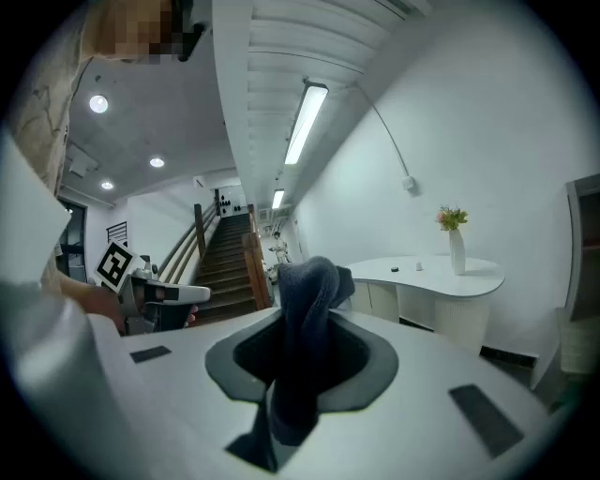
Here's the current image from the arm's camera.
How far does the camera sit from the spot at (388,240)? The z-distance from the camera to the spot at (388,240) is 1.29 m.
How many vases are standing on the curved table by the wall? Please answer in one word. One
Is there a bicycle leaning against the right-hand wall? No, there is not.
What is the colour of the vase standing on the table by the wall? The vase is white.
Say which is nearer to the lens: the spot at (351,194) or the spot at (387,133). Of the spot at (351,194) and the spot at (387,133), the shallower in depth is the spot at (387,133).
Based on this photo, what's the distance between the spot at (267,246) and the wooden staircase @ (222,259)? The direct distance between the spot at (267,246) and the wooden staircase @ (222,259) works out to 1.99 m.
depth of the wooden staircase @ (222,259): The image puts the wooden staircase @ (222,259) at a depth of 2.81 m.
